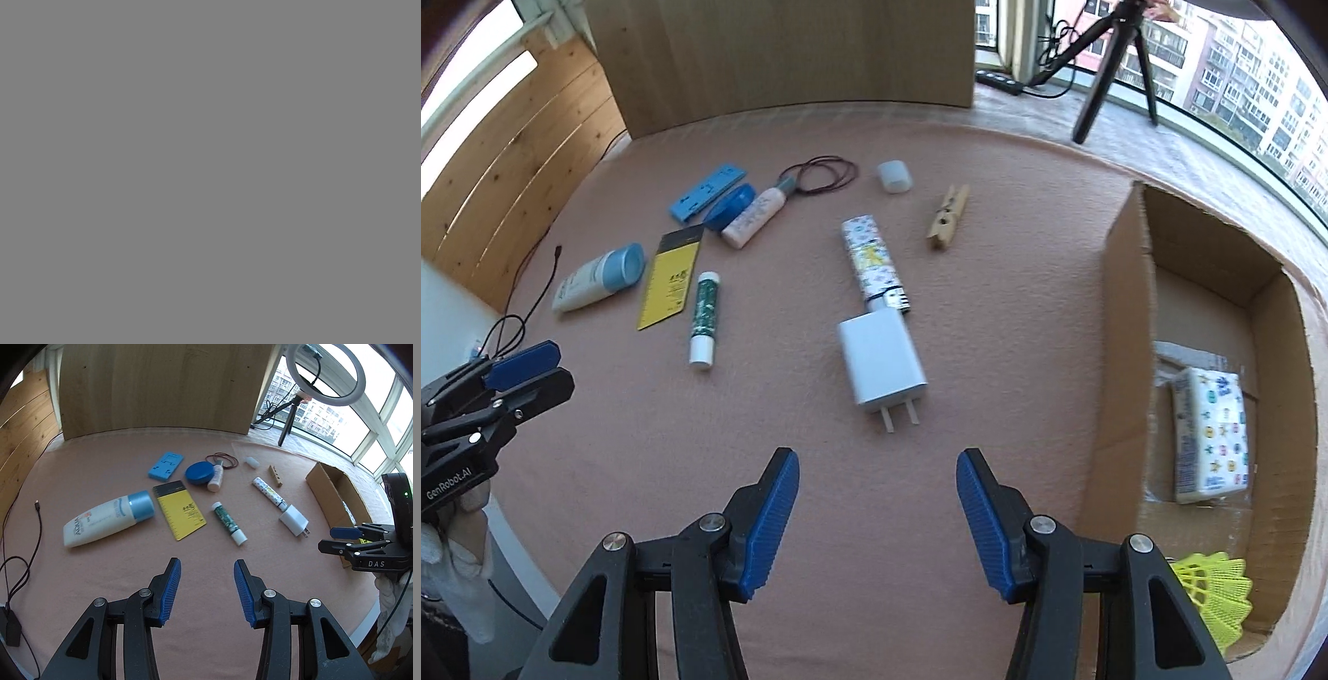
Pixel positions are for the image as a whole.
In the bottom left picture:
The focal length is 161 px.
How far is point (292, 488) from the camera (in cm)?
30.8
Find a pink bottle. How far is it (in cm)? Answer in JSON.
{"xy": [216, 477], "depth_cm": 24.6}
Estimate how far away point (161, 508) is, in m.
0.217
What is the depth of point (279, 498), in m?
0.263
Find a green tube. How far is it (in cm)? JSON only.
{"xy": [228, 523], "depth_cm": 21.1}
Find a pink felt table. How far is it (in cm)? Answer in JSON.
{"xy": [103, 571], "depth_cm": 15.4}
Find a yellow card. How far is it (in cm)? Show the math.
Pixel: (182, 512)
Opposite edges: (163, 515), (193, 500)
Apparent span = √((193 - 163)² + (515 - 500)²) = 34 px
Actual span ≈ 4.8 cm
Depth = focal length · actual span / apparent span = 161 · 4.8 / 34 = 22.7 cm
